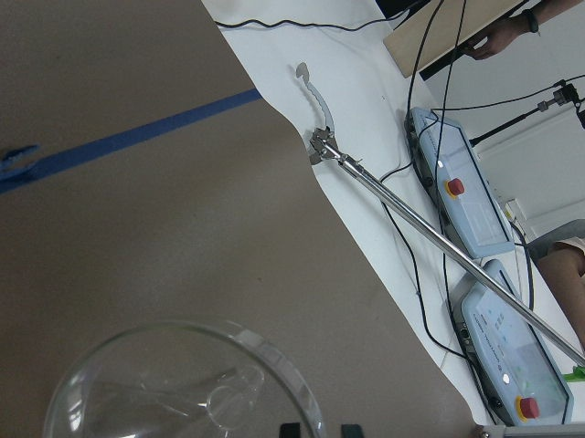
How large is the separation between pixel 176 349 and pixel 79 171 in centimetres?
11.0

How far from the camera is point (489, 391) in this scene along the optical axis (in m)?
0.626

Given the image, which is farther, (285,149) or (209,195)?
(285,149)

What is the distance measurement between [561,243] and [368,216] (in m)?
0.861

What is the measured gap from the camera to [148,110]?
27.5 cm

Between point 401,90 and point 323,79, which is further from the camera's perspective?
point 401,90

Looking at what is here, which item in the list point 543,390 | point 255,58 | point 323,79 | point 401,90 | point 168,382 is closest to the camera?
point 168,382

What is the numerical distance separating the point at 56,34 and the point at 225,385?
0.750 ft

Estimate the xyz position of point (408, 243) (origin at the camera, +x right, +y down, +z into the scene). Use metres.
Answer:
(0.173, 0.034, 0.637)

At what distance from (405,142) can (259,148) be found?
0.488m

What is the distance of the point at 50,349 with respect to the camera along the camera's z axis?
0.625 ft

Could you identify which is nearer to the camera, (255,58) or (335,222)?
(335,222)

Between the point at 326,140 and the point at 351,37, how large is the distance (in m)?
0.310

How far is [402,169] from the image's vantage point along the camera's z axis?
69.7 cm

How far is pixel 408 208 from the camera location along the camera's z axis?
59.5 cm

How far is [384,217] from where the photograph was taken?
617mm

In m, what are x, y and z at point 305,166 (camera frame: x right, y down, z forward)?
(0.011, -0.046, 0.362)

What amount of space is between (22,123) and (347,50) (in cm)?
61.7

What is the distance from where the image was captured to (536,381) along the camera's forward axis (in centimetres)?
69.6

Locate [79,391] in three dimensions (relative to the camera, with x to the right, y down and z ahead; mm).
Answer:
(-97, 78, 192)

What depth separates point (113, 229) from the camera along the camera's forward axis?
0.756 feet

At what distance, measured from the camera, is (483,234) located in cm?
76.8

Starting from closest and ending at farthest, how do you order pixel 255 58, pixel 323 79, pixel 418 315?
pixel 255 58
pixel 418 315
pixel 323 79
